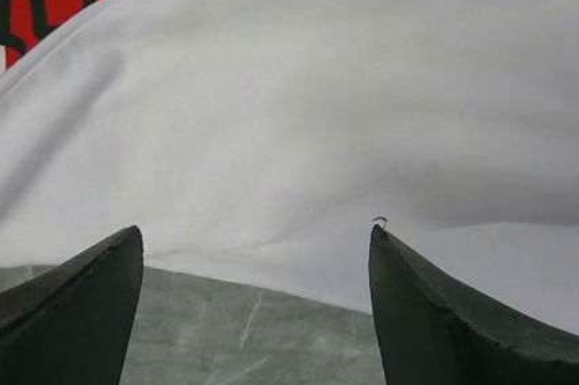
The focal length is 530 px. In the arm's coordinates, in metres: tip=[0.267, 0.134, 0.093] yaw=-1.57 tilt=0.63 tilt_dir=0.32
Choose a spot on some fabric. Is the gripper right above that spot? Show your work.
Fabric: pixel (437, 45)
Spot straight below the gripper: (305, 170)
Error right in the image ≈ 0.050 m
Error up in the image ≈ 0.052 m
Image right, in the arm's axes = (cos(yaw), sin(yaw)) = (cos(-1.57), sin(-1.57)) = (0.001, -1.000)
Image up, in the arm's axes = (-sin(yaw), cos(yaw)) = (1.000, 0.001)
Move = error right × image right + error up × image up = 0.050 × (0.001, -1.000) + 0.052 × (1.000, 0.001) = (0.052, -0.050) m
Target = tip + move = (0.267, 0.134) + (0.052, -0.050) = (0.319, 0.084) m
Distance to move = √(0.052² + (-0.050)²) = 0.072 m
Lined up (within 0.02 m)? 0.072 ≥ 0.02, so no
